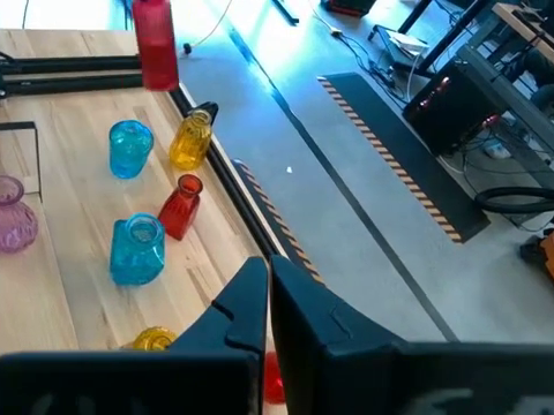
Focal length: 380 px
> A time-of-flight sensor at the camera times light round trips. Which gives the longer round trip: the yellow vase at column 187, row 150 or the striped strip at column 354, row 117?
the striped strip
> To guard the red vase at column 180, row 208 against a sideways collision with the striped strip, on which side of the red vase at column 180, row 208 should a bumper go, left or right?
right
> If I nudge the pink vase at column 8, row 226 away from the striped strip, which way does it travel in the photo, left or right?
left
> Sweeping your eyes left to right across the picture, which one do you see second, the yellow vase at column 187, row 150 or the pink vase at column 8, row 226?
the yellow vase
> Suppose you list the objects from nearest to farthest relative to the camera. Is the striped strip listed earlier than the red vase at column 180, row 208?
no
